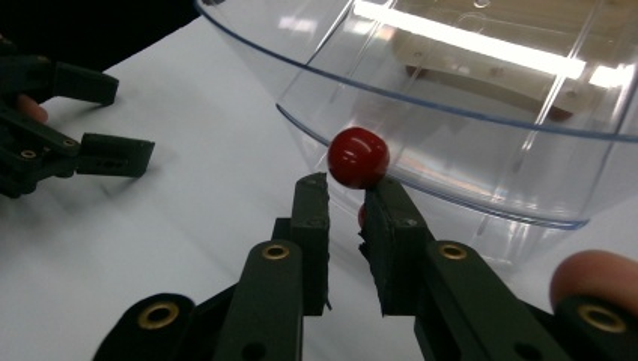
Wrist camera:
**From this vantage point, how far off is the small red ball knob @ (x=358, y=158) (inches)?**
3.5

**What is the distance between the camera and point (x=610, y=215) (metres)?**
0.157

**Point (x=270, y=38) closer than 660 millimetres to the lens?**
Yes.

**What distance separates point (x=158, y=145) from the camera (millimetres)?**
230

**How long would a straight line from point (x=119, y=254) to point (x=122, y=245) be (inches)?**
0.2

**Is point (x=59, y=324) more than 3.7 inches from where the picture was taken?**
Yes.

